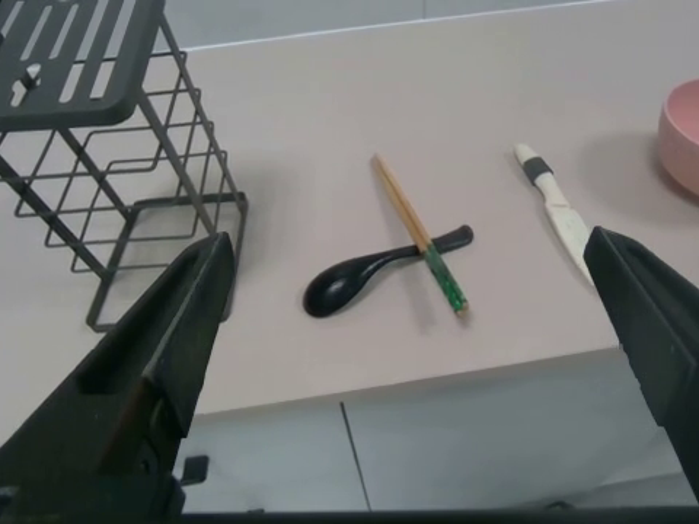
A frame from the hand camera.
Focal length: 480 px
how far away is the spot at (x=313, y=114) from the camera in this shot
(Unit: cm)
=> Around 60.2 cm
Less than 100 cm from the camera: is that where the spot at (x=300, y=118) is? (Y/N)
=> Y
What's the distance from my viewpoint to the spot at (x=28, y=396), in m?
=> Around 0.378 m
